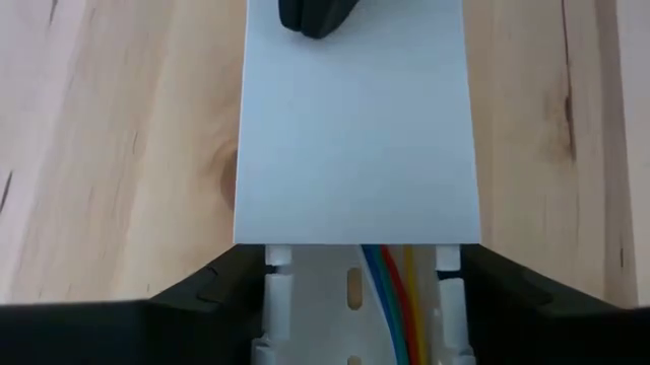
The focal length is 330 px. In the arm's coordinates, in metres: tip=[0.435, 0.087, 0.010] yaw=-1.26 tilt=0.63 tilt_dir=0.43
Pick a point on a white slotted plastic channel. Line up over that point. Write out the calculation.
White slotted plastic channel: pixel (325, 314)
Spot straight below the gripper: (358, 242)
Error right in the image ≈ -0.011 m
Error up in the image ≈ -0.024 m
Image right, in the arm's axes = (cos(yaw), sin(yaw)) = (cos(-1.26), sin(-1.26)) = (0.306, -0.952)
Image up, in the arm's axes = (-sin(yaw), cos(yaw)) = (0.952, 0.306)
Move = error right × image right + error up × image up = -0.011 × (0.306, -0.952) + (-0.024) × (0.952, 0.306) = (-0.026, 0.003) m
Target = tip + move = (0.435, 0.087) + (-0.026, 0.003) = (0.409, 0.090) m
Distance to move = √((-0.026)² + 0.003²) = 0.026 m
Lined up before the move (within 0.02 m)? 0.026 ≥ 0.02, so no
